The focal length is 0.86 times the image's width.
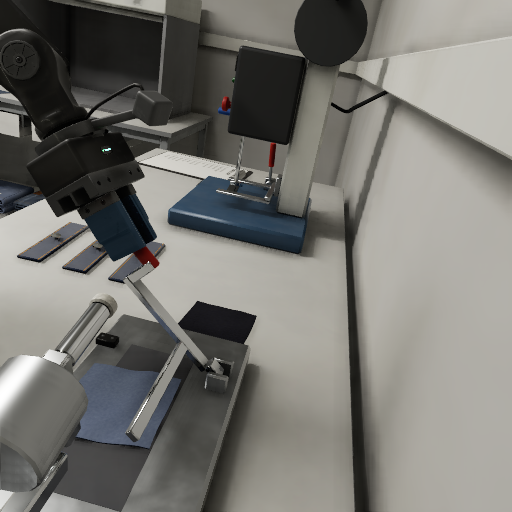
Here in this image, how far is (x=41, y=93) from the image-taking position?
1.307 feet

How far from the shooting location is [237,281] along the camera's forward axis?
796 millimetres

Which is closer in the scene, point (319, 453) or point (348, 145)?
point (319, 453)

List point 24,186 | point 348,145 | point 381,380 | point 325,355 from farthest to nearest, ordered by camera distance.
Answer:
1. point 24,186
2. point 348,145
3. point 325,355
4. point 381,380

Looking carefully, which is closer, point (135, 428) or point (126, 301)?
point (135, 428)

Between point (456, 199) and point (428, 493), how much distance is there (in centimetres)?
24.6

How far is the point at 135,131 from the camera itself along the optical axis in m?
1.915

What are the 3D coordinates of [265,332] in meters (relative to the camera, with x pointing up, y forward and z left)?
(-0.115, 0.667, -0.014)

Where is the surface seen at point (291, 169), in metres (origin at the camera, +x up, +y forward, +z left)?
(0.194, 0.998, -0.080)

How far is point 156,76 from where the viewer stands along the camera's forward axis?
2398 mm

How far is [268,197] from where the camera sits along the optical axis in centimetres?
100.2

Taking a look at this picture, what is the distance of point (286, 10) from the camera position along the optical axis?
2237mm

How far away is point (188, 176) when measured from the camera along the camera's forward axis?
1.335 m

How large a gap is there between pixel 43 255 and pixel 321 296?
19.04 inches

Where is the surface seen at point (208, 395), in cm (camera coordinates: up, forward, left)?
(-15.3, 48.6, 5.2)

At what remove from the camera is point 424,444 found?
348 mm

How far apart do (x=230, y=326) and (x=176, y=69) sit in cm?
176.7

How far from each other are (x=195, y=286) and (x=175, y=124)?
1498mm

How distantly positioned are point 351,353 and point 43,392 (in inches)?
23.47

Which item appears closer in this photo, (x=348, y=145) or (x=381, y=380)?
(x=381, y=380)

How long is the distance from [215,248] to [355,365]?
0.368m

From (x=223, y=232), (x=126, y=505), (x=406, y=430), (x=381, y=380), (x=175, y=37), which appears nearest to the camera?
(x=126, y=505)

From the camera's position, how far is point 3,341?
0.550 meters
